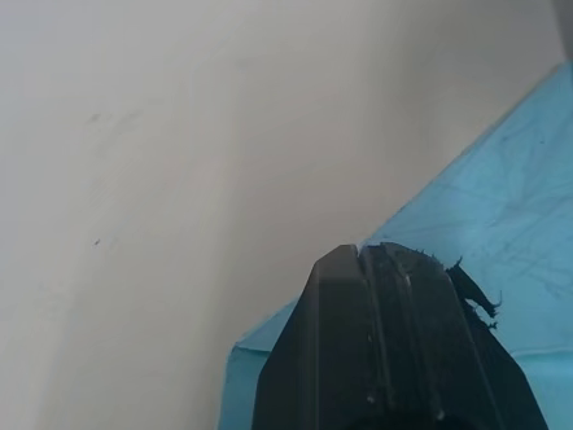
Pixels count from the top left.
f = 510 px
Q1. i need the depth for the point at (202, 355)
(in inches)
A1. 4 inches.

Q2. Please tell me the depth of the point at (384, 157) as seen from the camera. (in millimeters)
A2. 118 millimeters.

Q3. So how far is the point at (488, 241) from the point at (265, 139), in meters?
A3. 0.07 meters.

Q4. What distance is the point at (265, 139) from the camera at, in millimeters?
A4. 134 millimeters.

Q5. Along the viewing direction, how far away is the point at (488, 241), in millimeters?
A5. 89 millimeters.

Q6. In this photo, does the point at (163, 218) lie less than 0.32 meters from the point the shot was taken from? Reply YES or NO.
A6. YES.

